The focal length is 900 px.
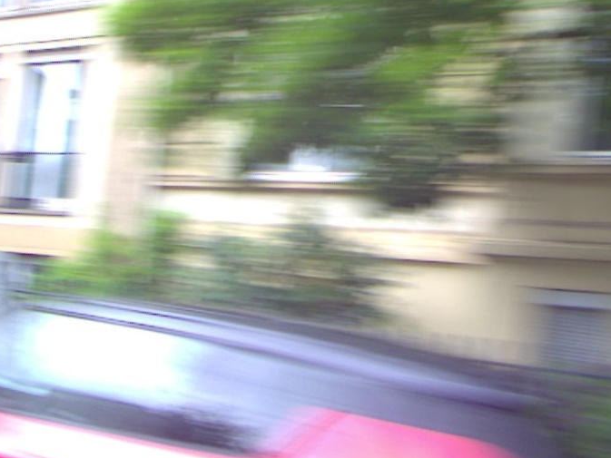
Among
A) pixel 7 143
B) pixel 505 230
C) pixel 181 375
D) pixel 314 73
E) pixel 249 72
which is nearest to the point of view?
pixel 181 375

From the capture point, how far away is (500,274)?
30.2 feet

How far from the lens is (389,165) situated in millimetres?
8300

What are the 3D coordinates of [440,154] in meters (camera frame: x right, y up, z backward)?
(1.23, 0.64, -8.14)

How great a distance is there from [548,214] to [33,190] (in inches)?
304

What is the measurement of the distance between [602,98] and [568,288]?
3236 millimetres

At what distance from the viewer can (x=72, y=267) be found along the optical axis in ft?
35.6

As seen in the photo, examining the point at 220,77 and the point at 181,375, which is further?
the point at 220,77

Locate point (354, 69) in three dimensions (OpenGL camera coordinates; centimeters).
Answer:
(28, 87, -515)

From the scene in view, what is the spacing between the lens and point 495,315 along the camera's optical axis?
9180 millimetres

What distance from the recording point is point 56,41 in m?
13.1

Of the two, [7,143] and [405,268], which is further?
[7,143]

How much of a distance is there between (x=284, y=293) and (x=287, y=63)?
4.08 m

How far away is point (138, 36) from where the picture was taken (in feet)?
21.2

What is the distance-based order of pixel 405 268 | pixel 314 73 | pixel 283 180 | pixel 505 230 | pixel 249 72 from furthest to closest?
1. pixel 283 180
2. pixel 405 268
3. pixel 505 230
4. pixel 249 72
5. pixel 314 73

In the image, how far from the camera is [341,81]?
5.29 meters

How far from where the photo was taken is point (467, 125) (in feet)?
26.3

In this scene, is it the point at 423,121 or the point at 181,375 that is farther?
the point at 423,121

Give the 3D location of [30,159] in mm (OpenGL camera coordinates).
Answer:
(-3885, 940, -12817)

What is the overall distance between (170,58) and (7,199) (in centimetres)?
796

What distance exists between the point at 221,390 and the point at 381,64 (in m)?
2.66

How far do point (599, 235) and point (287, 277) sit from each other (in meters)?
3.19

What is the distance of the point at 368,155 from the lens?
775 cm
